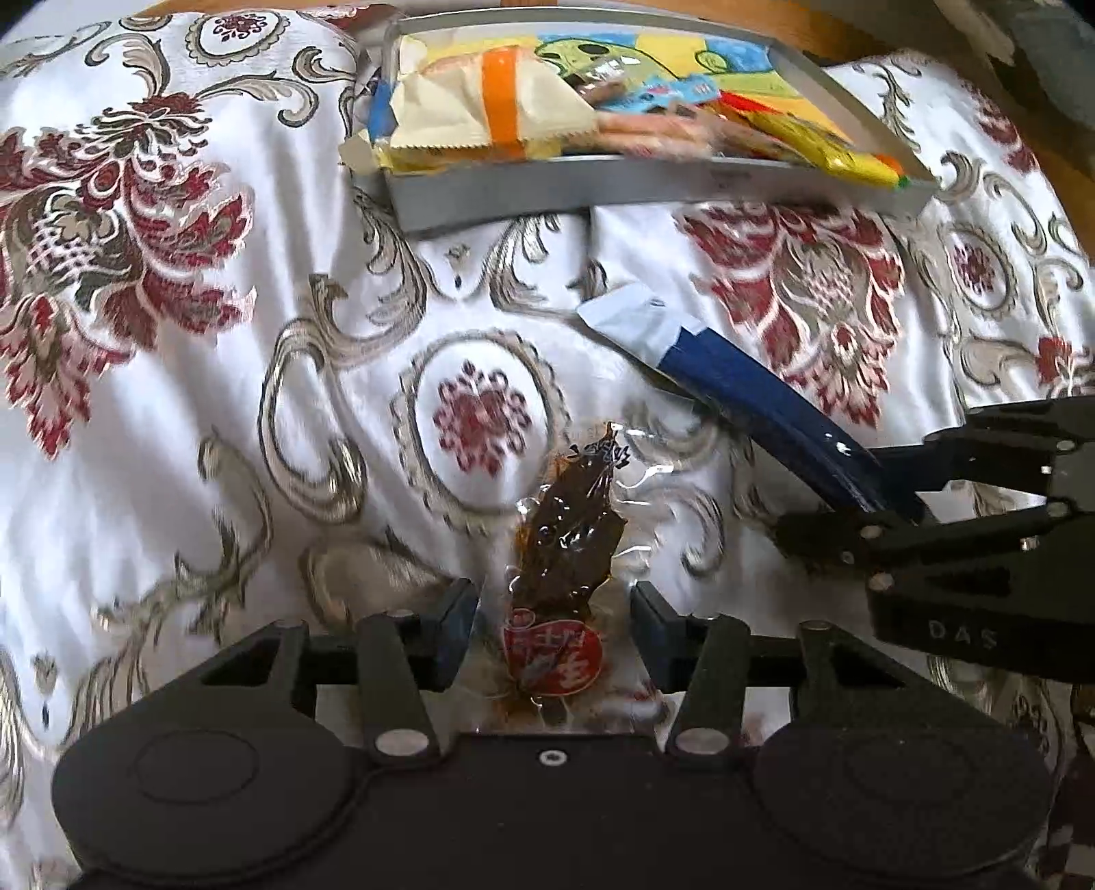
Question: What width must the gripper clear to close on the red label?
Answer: Roughly 28 mm.

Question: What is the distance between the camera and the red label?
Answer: Its depth is about 138 mm.

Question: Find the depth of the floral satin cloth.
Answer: About 157 mm from the camera.

